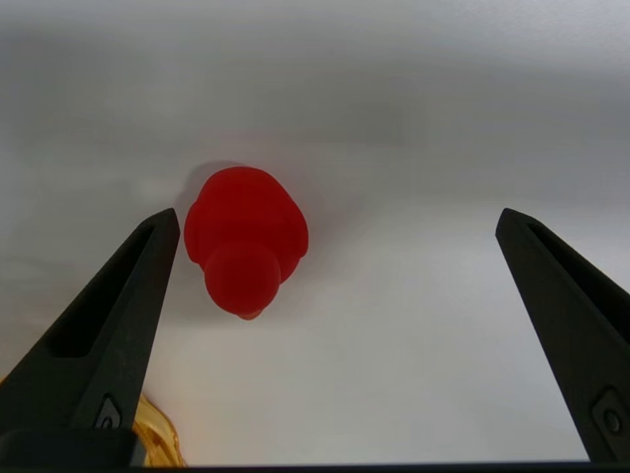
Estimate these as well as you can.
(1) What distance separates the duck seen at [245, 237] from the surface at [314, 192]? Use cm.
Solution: Around 3.8 cm
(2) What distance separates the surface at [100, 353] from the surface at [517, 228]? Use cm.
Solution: Around 10.0 cm
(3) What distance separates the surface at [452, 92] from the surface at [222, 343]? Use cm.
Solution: Around 14.4 cm
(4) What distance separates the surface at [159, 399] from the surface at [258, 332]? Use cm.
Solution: Around 6.2 cm
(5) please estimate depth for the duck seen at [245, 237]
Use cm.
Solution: Around 14.9 cm
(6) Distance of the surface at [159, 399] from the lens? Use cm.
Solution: Around 20.4 cm
